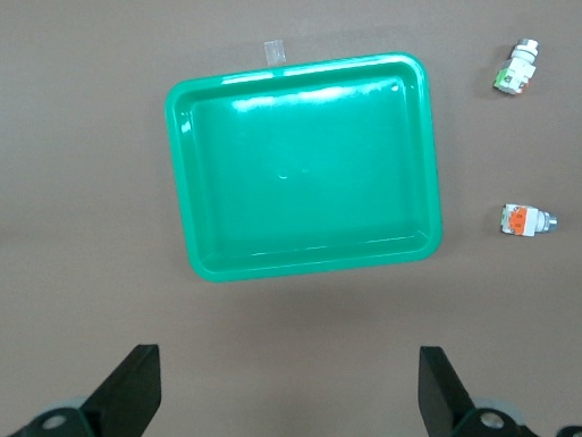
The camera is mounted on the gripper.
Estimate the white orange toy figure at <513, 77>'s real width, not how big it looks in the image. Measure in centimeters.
3.7 cm

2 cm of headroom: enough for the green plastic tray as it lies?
No

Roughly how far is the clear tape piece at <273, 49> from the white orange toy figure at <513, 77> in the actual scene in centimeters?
30.7 cm

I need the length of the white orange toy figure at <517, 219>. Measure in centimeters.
7.4 cm

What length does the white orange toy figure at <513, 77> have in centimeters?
7.0 cm

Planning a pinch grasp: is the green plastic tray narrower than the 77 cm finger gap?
Yes

